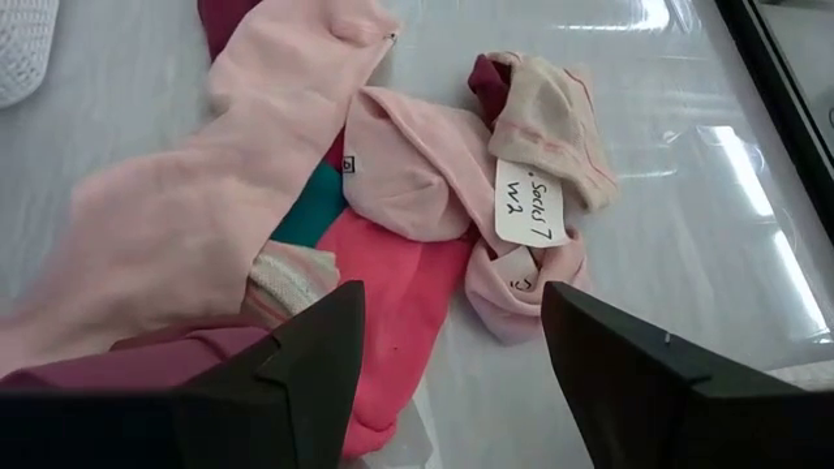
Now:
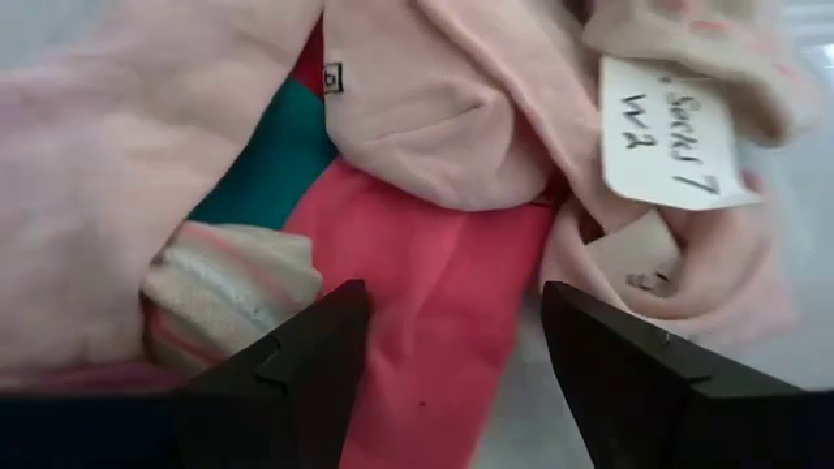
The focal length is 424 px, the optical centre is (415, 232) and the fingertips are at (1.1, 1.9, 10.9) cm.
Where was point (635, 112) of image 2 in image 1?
[513, 192]
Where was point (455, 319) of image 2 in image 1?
[415, 302]
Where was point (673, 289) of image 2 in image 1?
[533, 289]
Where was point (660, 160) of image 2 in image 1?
[524, 220]
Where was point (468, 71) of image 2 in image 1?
[424, 165]
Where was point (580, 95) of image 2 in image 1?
[484, 181]
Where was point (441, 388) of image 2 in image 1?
[405, 340]
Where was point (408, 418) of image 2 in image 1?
[387, 357]
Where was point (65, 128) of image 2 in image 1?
[201, 184]
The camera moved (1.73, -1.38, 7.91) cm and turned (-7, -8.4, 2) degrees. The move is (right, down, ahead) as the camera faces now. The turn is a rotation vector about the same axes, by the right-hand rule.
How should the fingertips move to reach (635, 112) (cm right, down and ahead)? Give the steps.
In image 1: (513, 192)
Lens distortion: small
Without the rotation = (513, 192) rotated by (7, 8.4, -2) degrees = (582, 131)
Shift in x = 582 - 635 = -53 px
Pixels from centre = 582 - 415 = 167 px
Depth = (focal length × move right - pixels from centre × move ahead) / shift = (424 × 1.73 - 167 × 7.91) / (-53) = (733.52 - 1320.97) / (-53) = -587.45 / (-53) = 11.1 cm
Right of the camera = (x - centre x) × depth / focal length = (635 - 415) × 11.1 / 424 = 5.8 cm
Down from the camera = (y - centre y) × depth / focal length = (112 - 232) × 11.1 / 424 = -3.1 cm
Offset = (right, down, depth) - fingertips = (5.8, -3.1, 11.1) - (1.1, 1.9, 10.9) = (4.7, -5.0, 0.2) cm
Is that point where the fingertips would close? no
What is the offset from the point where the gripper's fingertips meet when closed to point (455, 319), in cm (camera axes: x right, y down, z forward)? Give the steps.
In image 1: (415, 302)
Lens distortion: small
Without the rotation = (415, 302) rotated by (7, 8.4, -2) degrees = (479, 249)
Shift in y = 249 - 319 = -70 px
Pixels from centre = 249 - 232 = 17 px
Depth = (focal length × move down - pixels from centre × move ahead) / shift = (424 × (-1.38) - 17 × 7.91) / (-70) = (-585.12 - 134.47) / (-70) = -719.59 / (-70) = 10.3 cm
Right of the camera = (x - centre x) × depth / focal length = (455 - 415) × 10.3 / 424 = 1.0 cm
Down from the camera = (y - centre y) × depth / focal length = (319 - 232) × 10.3 / 424 = 2.1 cm
Offset = (right, down, depth) - fingertips = (1.0, 2.1, 10.3) - (1.1, 1.9, 10.9) = (-0.1, 0.2, -0.6) cm
Is that point where the fingertips would close? yes
